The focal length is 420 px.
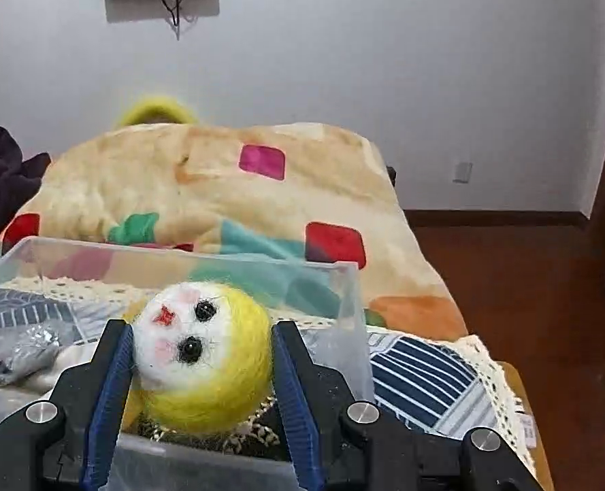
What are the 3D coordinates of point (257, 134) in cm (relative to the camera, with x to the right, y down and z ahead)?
(-8.5, -22.2, 82.0)

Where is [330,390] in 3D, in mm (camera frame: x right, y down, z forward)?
(8, 33, 94)

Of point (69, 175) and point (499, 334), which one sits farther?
point (499, 334)

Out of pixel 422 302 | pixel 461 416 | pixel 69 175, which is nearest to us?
pixel 461 416

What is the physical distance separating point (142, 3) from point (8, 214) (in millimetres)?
1001

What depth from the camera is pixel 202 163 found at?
0.72m

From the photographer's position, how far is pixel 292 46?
1.39 meters

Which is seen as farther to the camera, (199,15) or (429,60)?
(429,60)

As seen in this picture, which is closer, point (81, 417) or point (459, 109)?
point (81, 417)

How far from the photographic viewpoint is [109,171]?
70.3cm

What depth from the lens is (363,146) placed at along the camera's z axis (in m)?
0.85

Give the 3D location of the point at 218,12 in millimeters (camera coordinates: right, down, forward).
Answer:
(-255, -811, 1287)

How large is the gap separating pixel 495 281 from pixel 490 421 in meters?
1.39

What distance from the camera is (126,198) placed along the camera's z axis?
658 mm

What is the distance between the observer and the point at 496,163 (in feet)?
5.70

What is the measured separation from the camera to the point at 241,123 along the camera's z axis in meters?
1.51

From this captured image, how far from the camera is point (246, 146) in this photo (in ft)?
2.56

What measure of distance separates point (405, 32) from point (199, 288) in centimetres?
157.6

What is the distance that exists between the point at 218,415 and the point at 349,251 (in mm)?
477

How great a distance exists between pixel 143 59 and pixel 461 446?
61.17 inches

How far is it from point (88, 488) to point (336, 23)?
1559 mm

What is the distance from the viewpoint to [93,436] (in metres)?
0.07

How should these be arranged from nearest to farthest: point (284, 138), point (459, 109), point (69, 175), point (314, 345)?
point (314, 345) → point (69, 175) → point (284, 138) → point (459, 109)
